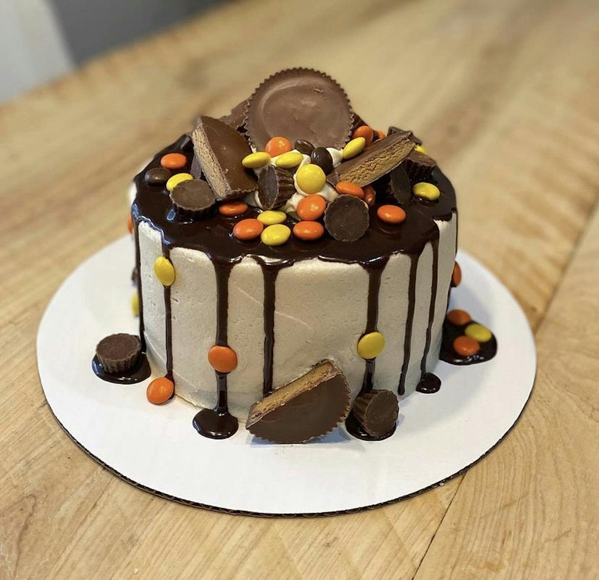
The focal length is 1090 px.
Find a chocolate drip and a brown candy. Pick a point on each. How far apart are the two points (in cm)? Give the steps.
Chocolate drip: pixel (220, 412), depth ≈ 54.0 cm
Brown candy: pixel (299, 109), depth ≈ 55.1 cm
Gap in the image plane ≈ 15.6 cm
Depth gap = 55.1 − 54.0 = 1.1 cm
Straight-line distance = √(gap in the image plane² + depth gap²) = √(15.6² + 1.1²) = 15.6 cm
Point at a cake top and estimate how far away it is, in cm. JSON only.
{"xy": [293, 181], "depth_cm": 51.6}
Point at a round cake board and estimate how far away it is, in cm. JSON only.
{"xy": [263, 463], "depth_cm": 51.4}
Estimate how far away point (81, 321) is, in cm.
59.7
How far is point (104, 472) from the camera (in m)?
0.515
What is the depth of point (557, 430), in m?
0.547
